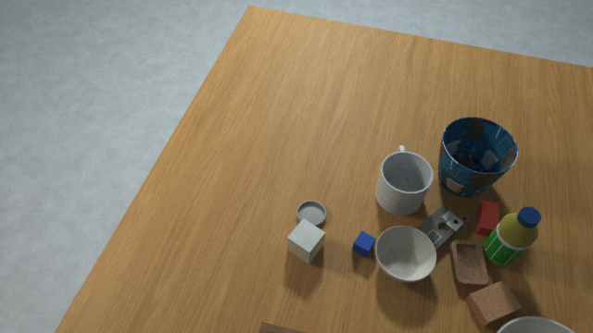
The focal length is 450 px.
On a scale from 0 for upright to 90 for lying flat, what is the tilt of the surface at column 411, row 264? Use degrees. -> 90
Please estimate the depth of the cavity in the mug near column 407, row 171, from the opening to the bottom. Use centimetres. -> 7.2
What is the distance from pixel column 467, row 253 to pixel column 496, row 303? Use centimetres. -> 9.5
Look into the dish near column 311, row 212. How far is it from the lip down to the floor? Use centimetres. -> 0.6
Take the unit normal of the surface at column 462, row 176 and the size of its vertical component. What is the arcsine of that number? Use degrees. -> 9
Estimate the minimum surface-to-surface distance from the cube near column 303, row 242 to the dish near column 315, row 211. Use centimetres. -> 0.9
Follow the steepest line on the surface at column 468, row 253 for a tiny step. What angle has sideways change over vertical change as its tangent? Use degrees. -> 90
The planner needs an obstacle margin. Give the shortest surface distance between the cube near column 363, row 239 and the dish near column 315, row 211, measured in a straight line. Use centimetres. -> 6.9
